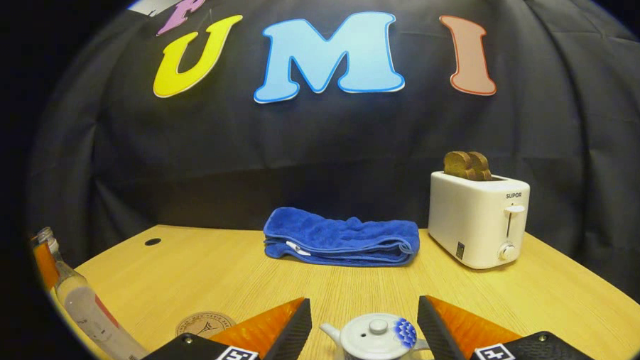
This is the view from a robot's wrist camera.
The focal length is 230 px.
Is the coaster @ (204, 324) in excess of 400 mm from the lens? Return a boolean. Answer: false
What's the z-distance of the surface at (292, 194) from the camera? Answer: 548 mm
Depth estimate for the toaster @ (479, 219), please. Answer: 275 mm
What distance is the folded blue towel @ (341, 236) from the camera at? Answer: 454 mm
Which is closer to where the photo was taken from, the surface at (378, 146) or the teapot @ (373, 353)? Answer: the teapot @ (373, 353)
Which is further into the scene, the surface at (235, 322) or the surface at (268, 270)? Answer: the surface at (268, 270)
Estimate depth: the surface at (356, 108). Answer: 497 mm
